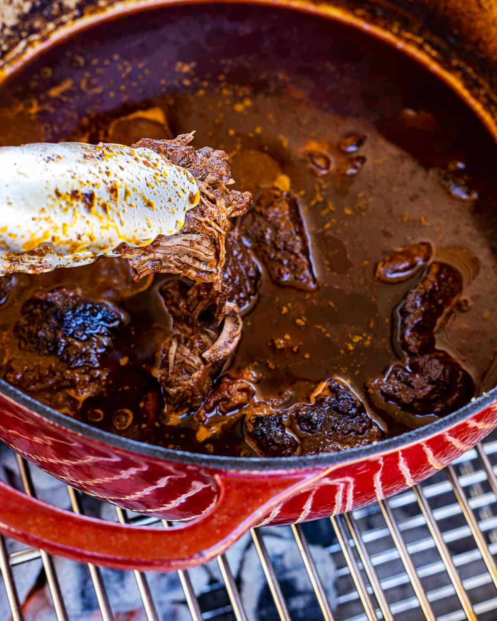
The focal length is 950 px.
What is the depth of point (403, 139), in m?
0.569
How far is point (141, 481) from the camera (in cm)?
40.1
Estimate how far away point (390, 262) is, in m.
0.519
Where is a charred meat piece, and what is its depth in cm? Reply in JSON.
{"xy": [199, 221], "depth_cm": 43.0}
